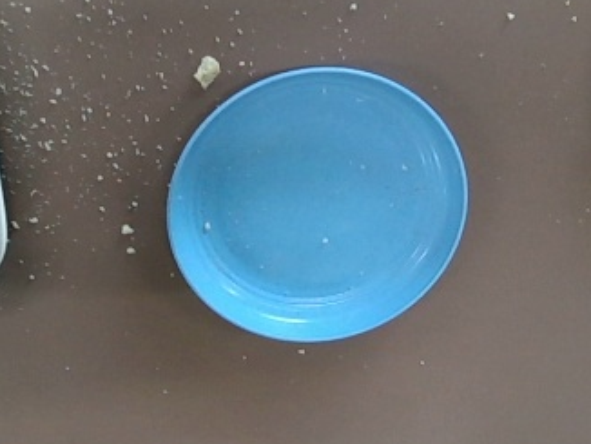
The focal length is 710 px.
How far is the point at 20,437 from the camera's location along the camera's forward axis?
0.540 meters

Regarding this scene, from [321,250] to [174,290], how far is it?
109 millimetres

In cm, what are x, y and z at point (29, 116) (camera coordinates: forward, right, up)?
(43.1, -16.6, 6.6)

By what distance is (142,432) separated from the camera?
0.553m

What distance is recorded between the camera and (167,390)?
0.538 m

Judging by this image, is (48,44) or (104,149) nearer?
(48,44)

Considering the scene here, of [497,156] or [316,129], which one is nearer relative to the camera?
[316,129]

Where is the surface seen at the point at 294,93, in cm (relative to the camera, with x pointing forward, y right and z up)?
(43.5, -0.1, 8.0)

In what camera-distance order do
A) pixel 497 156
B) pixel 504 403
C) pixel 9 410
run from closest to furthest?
pixel 497 156, pixel 9 410, pixel 504 403

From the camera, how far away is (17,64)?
1.366 feet

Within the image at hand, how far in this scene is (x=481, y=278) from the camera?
0.529 m

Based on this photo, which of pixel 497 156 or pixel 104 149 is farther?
pixel 497 156

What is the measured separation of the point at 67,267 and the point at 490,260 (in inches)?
11.95

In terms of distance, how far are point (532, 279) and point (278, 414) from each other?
0.222 m

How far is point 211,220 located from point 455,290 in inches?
7.61

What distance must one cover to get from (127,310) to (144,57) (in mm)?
185

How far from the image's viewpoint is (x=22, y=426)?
0.536 metres

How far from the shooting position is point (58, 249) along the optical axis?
47.4 centimetres

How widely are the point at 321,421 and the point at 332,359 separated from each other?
0.061 m

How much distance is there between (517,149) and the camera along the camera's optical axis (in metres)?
0.486

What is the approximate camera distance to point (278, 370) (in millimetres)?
543

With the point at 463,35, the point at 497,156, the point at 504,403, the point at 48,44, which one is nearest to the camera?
the point at 48,44

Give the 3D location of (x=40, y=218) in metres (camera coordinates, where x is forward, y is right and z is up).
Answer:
(0.463, -0.171, 0.002)
